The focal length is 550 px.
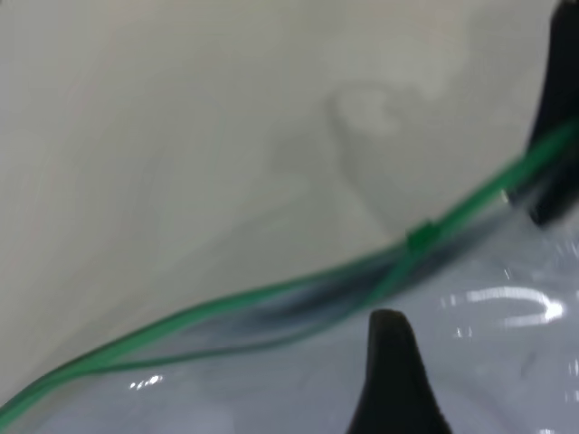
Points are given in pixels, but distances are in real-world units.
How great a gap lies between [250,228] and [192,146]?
63mm

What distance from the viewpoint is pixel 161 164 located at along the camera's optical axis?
0.34 m

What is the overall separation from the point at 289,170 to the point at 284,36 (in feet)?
0.29

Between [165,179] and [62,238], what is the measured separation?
69 millimetres

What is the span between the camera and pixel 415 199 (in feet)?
1.10

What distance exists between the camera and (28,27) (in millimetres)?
357

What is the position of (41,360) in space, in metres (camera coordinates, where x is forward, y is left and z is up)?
(0.314, 0.143, -0.077)

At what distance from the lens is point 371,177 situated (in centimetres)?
33.9

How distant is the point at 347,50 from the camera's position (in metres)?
0.35

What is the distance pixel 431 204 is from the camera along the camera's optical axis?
1.093ft

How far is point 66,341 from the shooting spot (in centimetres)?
31.7

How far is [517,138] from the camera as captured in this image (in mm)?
344

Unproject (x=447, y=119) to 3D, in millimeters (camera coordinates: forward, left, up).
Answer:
(348, -95, 65)

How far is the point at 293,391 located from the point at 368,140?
0.16 meters

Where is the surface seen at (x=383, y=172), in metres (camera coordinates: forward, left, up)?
(0.340, -0.054, 0.032)

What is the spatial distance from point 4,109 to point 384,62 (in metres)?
0.24

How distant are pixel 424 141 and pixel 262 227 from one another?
0.374ft

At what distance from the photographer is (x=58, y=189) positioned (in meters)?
0.34
